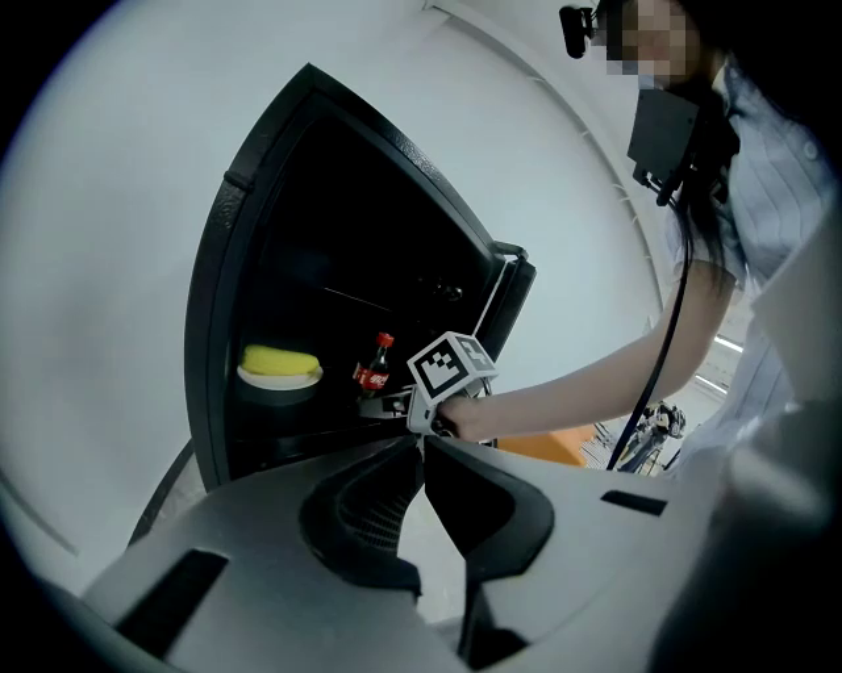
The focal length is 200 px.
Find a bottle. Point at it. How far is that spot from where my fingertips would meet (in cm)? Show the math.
Where the fingertips would meet: at (435, 427), depth ≈ 11.0 cm
Bottle: at (372, 375), depth ≈ 33.2 cm
Forward = object depth - fingertip depth = 33.2 - 11.0 = 22.2 cm
Right of the fingertips ≈ -9.3 cm
Down from the fingertips ≈ 1.3 cm
Total distance = √(forward² + right² + down²) = √(22.2² + (-9.3)² + 1.3²) = 24.1 cm
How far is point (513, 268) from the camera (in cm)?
31.6
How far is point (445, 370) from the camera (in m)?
0.217
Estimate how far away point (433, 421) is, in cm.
22.7
